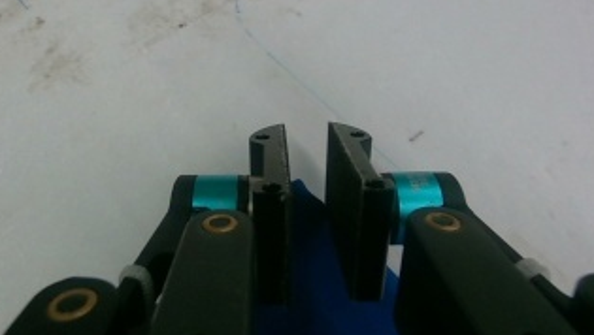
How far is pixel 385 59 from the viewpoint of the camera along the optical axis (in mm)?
133

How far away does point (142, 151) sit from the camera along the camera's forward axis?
11.7cm

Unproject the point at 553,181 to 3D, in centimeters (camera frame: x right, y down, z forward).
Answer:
(7.0, 0.4, 11.8)

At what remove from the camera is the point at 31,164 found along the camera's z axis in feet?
0.375

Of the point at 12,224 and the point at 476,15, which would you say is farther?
the point at 476,15

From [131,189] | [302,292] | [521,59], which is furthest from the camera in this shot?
[521,59]

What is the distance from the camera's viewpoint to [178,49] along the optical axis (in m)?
0.132

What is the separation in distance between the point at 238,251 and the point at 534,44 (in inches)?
4.89

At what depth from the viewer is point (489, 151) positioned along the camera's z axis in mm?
121

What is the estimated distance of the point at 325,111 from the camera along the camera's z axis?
12.5 cm

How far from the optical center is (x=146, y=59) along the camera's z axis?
0.427 feet

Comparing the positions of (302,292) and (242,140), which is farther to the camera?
(242,140)

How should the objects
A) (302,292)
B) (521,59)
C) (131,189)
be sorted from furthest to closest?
(521,59), (131,189), (302,292)

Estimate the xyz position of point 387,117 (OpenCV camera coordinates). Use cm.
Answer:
(2.7, -1.5, 12.5)

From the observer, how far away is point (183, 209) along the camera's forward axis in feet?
0.274

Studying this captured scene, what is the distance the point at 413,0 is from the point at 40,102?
5.05 inches

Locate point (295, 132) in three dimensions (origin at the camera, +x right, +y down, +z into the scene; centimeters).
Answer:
(-0.1, -1.0, 12.2)

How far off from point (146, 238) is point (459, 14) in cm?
12.3

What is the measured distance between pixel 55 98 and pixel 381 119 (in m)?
0.102

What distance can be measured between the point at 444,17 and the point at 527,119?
1.71 inches

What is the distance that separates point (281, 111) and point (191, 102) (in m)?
0.028

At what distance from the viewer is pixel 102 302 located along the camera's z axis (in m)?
0.056
